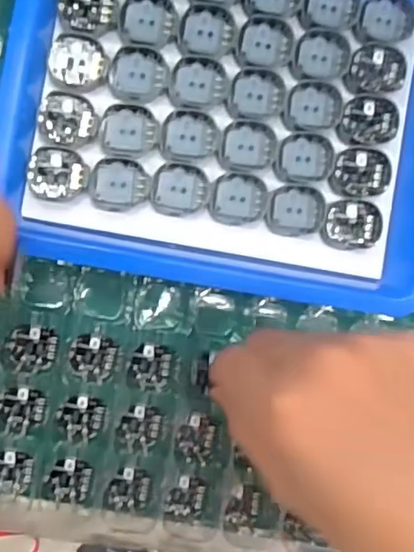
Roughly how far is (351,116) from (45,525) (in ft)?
0.99

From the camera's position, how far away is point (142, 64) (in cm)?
26.1

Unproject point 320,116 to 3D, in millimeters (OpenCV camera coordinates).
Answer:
(55, -80, 283)

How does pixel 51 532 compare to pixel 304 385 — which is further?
pixel 51 532

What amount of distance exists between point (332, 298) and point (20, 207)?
6.22 inches

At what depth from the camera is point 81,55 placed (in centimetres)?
25.2

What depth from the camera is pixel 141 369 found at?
29.9 centimetres

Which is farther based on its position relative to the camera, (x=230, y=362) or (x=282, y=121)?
(x=282, y=121)

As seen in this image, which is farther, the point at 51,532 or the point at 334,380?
the point at 51,532

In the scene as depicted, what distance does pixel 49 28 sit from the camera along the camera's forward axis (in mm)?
249

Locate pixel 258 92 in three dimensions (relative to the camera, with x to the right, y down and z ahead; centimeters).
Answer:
(2.4, -9.1, 27.5)

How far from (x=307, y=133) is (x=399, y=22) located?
73 millimetres

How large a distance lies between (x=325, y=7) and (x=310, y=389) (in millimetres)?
191

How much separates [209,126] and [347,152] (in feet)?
0.23

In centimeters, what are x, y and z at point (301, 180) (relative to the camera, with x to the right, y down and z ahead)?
(4.6, -4.8, 28.2)

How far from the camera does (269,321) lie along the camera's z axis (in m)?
0.32

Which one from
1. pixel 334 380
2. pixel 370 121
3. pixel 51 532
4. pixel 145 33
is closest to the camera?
pixel 334 380

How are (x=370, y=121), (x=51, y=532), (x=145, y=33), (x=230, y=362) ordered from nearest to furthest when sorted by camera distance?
(x=230, y=362) → (x=145, y=33) → (x=370, y=121) → (x=51, y=532)

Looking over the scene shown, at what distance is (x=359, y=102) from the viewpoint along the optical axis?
0.29 m

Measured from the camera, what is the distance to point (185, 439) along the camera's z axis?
0.30m

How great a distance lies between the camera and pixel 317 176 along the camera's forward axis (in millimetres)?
284

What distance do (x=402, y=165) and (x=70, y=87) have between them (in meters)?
0.17

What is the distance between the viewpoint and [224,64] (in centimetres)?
27.0
